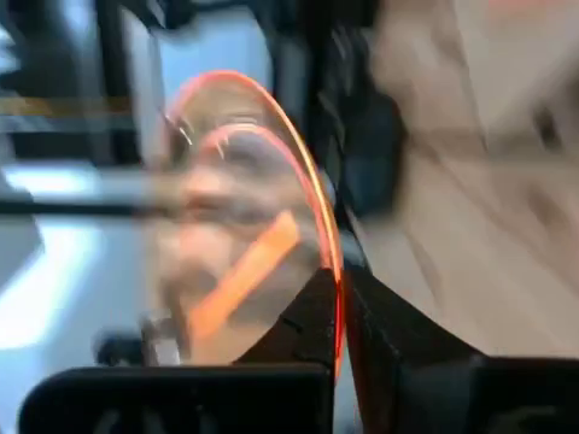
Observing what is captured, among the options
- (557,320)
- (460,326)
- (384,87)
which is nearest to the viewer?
(557,320)

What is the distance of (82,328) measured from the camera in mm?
2655

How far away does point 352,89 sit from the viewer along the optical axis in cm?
66.1

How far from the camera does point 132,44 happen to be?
11.270ft

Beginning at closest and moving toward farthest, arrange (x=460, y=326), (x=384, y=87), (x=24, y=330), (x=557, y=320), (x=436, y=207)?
(x=557, y=320) → (x=460, y=326) → (x=436, y=207) → (x=384, y=87) → (x=24, y=330)

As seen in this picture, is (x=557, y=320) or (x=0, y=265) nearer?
(x=557, y=320)

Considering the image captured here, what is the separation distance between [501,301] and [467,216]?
80 millimetres

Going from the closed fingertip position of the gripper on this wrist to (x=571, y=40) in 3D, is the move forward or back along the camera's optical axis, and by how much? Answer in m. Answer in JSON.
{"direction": "forward", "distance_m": 0.056}

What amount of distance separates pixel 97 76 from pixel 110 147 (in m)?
0.637

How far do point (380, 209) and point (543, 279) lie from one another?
1.034 feet

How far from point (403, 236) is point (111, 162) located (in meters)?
3.851

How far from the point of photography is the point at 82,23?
328.0cm

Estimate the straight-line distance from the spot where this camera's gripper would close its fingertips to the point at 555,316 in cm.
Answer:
19.6

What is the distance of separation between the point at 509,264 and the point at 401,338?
0.252 meters

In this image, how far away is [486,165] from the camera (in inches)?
11.99

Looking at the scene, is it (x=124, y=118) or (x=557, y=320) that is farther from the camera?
(x=124, y=118)

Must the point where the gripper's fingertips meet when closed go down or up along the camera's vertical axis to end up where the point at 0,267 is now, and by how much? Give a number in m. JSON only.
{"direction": "down", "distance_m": 0.322}

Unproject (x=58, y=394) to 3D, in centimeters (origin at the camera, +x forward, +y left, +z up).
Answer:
(3.6, 2.1, -1.6)

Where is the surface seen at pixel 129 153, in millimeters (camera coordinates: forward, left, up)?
(3826, 1533, 609)

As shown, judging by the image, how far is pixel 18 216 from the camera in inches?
26.64

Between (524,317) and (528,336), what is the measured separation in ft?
0.042

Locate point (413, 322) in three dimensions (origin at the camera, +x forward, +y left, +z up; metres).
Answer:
(0.072, -0.023, -0.020)

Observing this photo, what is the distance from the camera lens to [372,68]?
615 millimetres

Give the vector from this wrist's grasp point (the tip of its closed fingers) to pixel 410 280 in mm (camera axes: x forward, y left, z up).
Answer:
(346, -128, -56)

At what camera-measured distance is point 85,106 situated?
354.7cm

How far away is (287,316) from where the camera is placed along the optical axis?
2.97 inches

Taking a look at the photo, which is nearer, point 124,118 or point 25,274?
point 25,274
